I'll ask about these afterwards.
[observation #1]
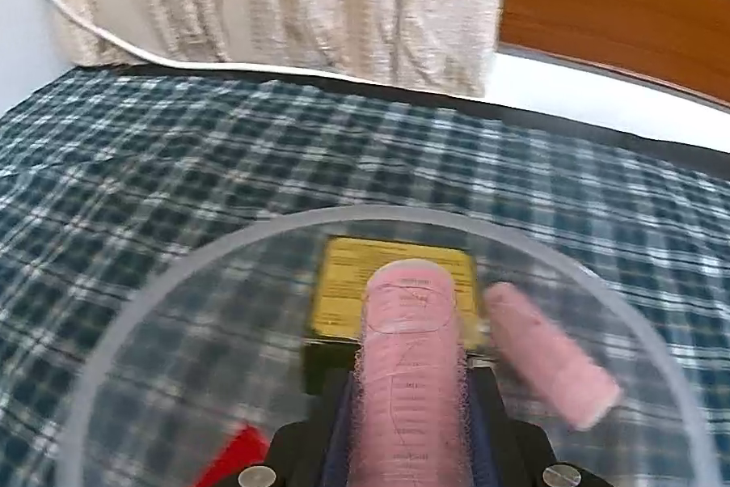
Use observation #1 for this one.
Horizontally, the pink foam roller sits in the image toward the right.
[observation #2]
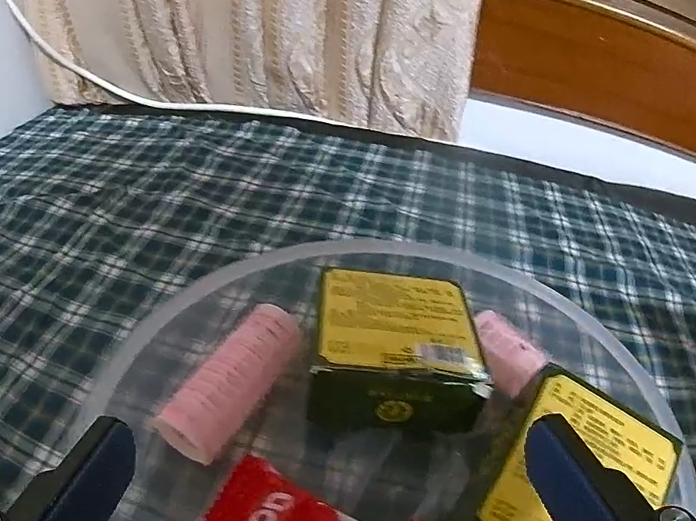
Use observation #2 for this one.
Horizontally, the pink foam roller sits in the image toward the left.
